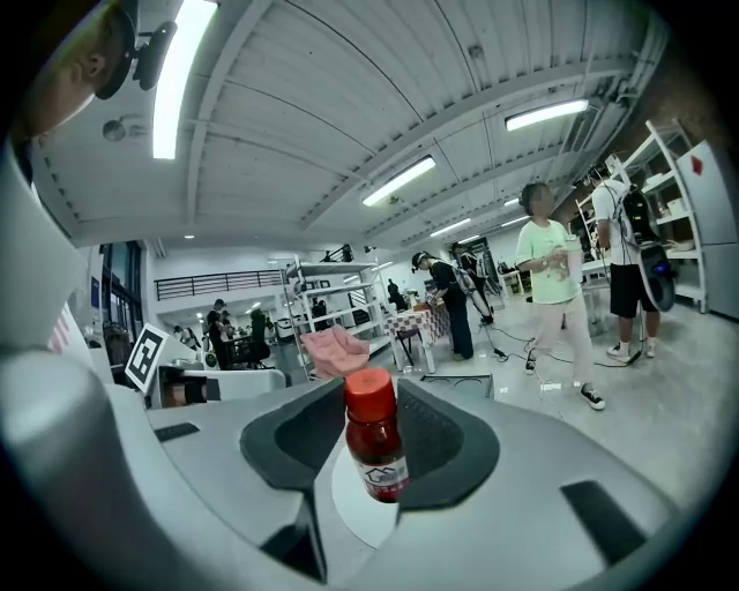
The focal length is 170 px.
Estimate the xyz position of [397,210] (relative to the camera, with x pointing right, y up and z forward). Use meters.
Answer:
(0.627, 1.961, 3.940)

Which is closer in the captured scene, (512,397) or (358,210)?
(512,397)

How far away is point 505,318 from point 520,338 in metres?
1.219

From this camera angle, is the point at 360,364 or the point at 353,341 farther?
the point at 353,341

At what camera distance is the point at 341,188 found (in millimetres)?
2489

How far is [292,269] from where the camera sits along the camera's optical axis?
263.1cm

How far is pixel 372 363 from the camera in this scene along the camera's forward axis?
2996 millimetres

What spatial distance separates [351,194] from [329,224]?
110.2cm

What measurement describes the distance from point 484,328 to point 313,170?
3868mm

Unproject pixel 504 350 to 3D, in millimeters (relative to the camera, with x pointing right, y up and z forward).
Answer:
(1721, -759, 1886)

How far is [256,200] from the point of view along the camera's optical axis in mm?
2213

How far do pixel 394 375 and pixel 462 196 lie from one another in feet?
13.903

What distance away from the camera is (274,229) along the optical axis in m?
3.032

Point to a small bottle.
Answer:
(378, 444)

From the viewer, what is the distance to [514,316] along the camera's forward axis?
2.873 meters

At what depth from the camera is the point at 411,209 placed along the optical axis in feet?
12.843

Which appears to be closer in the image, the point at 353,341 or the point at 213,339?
the point at 353,341

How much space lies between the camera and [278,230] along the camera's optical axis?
121.47 inches
